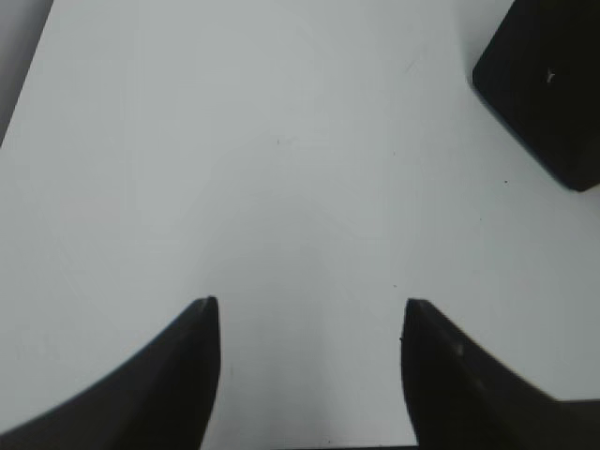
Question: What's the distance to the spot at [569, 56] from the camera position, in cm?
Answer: 32.7

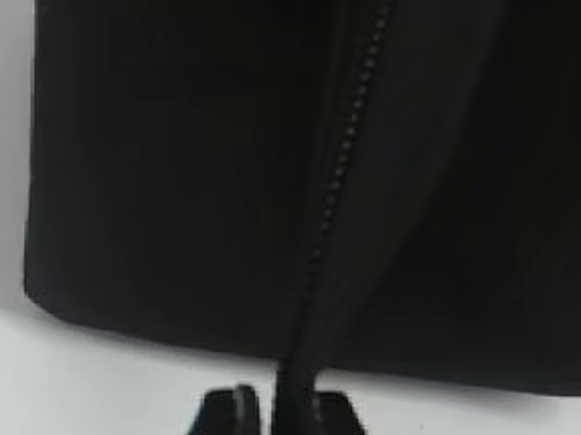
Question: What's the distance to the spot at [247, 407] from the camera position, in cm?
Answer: 11.5

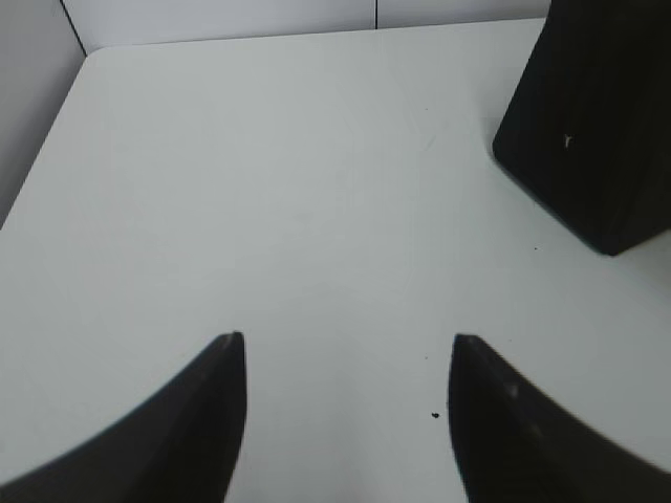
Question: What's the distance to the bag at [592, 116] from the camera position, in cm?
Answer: 35.6

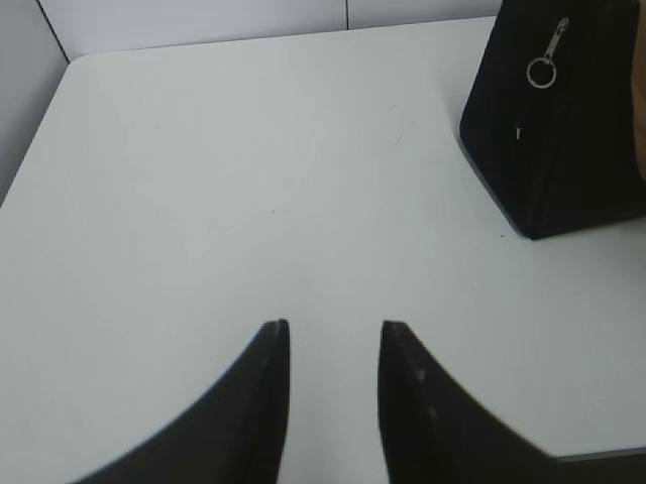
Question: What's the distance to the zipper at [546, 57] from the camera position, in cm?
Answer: 34.6

